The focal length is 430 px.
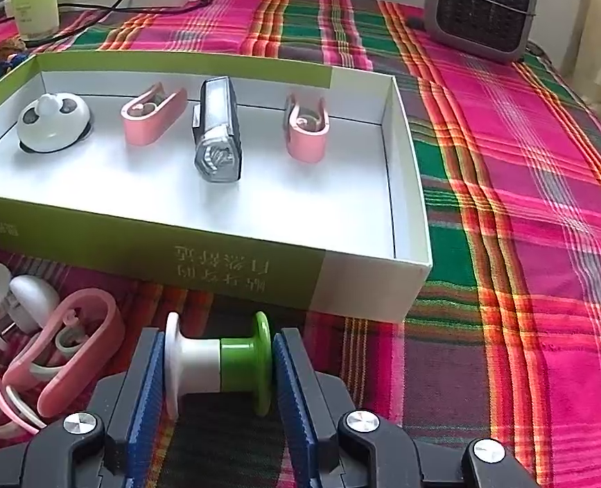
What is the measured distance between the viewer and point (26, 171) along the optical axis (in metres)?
0.197

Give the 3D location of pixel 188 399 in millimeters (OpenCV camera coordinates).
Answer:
(-36, 53, 133)

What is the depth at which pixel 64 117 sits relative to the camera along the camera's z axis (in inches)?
8.16

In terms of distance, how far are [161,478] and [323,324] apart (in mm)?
80

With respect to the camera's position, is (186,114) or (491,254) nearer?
(491,254)

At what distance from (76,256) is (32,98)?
0.537 ft

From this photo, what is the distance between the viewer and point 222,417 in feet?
0.430

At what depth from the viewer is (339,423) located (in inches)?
3.20

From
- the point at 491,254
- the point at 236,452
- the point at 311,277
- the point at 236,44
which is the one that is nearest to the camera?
the point at 236,452

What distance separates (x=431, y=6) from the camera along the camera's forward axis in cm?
37.5

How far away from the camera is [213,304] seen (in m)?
0.160

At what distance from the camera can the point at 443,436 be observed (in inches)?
5.31

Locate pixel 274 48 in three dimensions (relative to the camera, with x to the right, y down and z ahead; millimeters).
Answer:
(-16, -156, 317)

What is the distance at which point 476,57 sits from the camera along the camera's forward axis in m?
0.391

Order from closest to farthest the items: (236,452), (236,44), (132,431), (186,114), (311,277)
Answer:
(132,431) → (236,452) → (311,277) → (186,114) → (236,44)

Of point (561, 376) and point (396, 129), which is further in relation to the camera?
point (396, 129)

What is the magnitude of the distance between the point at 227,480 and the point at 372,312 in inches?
3.09

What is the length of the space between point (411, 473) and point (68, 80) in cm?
29.4

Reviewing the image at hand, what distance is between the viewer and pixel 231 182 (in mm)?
206

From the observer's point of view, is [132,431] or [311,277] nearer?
[132,431]

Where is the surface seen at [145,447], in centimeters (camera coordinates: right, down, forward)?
(-3.0, 4.3, 7.8)

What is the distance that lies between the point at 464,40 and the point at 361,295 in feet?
1.161

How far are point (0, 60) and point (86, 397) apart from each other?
315 mm
